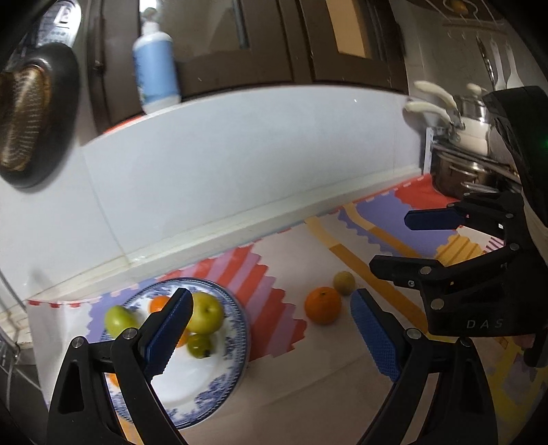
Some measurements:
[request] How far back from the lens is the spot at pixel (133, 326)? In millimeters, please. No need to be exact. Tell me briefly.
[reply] The depth of the spot at pixel (133, 326) is 204 mm.
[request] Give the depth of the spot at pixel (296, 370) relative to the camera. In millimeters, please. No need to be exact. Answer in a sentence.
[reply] Relative to the camera, the spot at pixel (296, 370) sits at a depth of 171 mm.
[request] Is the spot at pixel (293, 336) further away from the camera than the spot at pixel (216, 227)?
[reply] no
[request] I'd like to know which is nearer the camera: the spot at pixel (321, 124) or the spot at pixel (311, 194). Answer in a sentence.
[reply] Depth-wise, of the spot at pixel (321, 124) and the spot at pixel (311, 194), the nearer is the spot at pixel (321, 124).
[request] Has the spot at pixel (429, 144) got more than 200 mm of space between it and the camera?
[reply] yes
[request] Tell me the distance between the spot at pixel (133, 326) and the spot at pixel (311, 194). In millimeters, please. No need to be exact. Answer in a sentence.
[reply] The actual distance between the spot at pixel (133, 326) and the spot at pixel (311, 194) is close to 349 mm.
